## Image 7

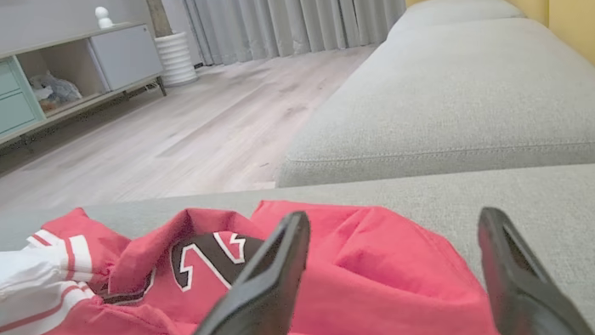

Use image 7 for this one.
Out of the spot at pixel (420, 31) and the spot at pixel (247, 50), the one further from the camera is the spot at pixel (247, 50).
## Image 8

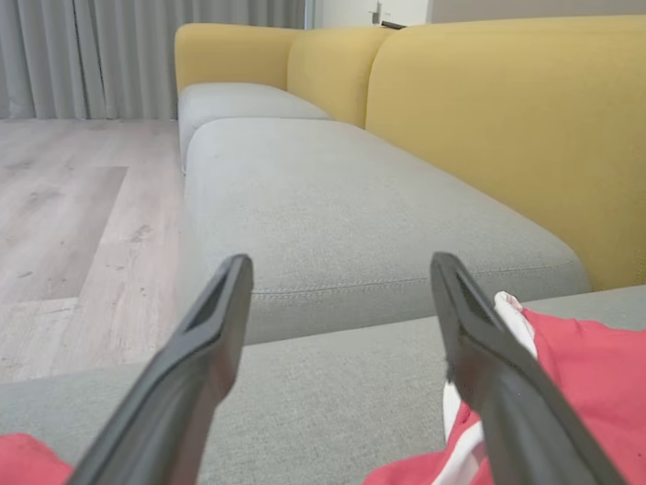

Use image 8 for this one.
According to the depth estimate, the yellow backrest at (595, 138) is 0.7 meters from the camera.
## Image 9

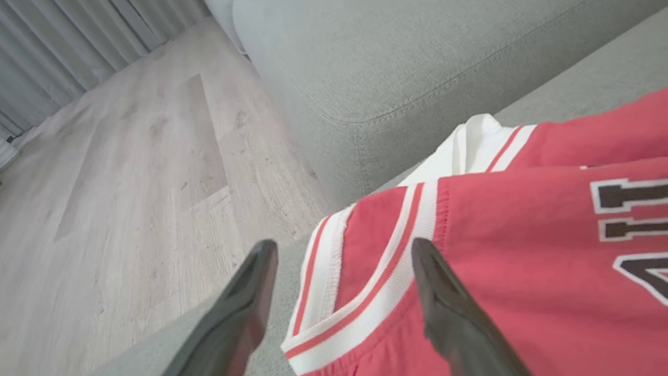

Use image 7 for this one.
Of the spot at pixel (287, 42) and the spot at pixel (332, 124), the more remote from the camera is the spot at pixel (287, 42).
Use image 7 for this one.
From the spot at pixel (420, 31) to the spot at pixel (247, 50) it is 2.9 meters.
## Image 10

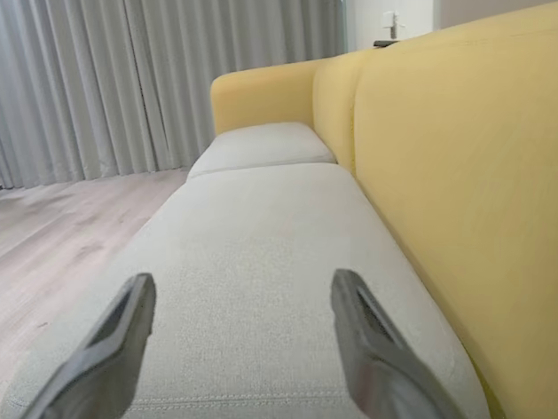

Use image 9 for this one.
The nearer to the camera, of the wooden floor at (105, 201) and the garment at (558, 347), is the garment.
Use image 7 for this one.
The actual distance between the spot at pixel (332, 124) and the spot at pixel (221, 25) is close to 3.6 meters.
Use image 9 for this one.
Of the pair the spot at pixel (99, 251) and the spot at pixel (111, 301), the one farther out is the spot at pixel (99, 251).
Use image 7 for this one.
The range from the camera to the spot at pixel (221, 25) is 4.0 meters.
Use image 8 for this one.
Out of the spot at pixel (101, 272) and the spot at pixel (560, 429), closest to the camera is the spot at pixel (560, 429).
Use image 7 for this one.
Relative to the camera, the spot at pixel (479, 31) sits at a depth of 1.1 meters.
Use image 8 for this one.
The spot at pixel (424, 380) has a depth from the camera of 0.3 meters.
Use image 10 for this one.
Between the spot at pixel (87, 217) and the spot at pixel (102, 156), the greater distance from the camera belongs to the spot at pixel (102, 156).
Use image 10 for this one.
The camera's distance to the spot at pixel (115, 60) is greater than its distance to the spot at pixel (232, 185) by 2.2 meters.
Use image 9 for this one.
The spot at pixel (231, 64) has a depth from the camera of 1.8 meters.
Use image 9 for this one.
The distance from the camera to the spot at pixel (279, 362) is 0.2 meters.
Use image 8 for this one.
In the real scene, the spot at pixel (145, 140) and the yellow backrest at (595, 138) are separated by 2.5 meters, point to point.
